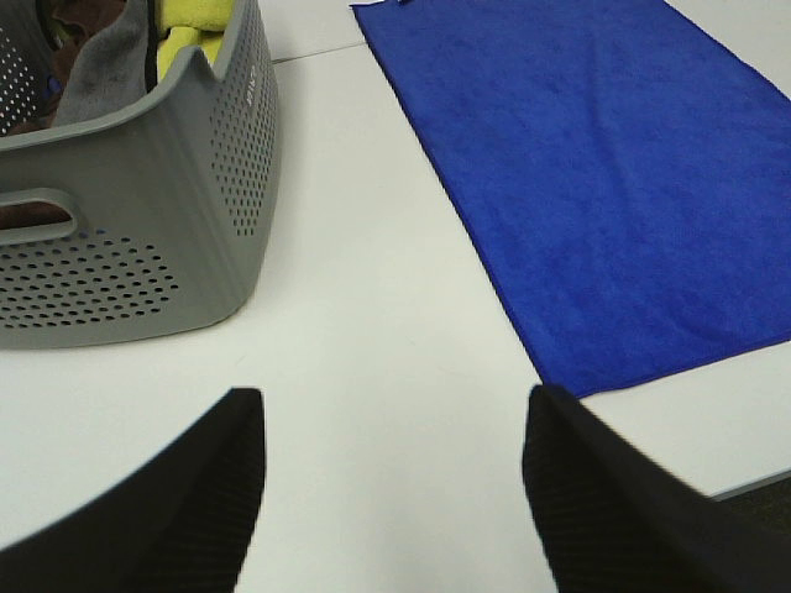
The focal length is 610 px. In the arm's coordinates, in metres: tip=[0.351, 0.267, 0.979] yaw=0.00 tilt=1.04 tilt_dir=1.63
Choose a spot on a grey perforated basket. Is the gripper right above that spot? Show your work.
Grey perforated basket: pixel (136, 236)
Spot straight below the gripper: below the picture
Error right in the picture ≈ -0.164 m
Error up in the picture ≈ 0.193 m
Picture right, in the arm's axes = (cos(yaw), sin(yaw)) = (cos(0.00), sin(0.00)) = (1.000, 0.000)
Picture up, in the arm's axes = (-sin(yaw), cos(yaw)) = (0.000, 1.000)
Move = error right × picture right + error up × picture up = -0.164 × (1.000, 0.000) + 0.193 × (0.000, 1.000) = (-0.164, 0.193) m
New position = tip + move = (0.351, 0.267) + (-0.164, 0.193) = (0.187, 0.460) m
Distance to move = √((-0.164)² + 0.193²) = 0.253 m
Lined up (within 0.02 m)? 0.253 ≥ 0.02, so no
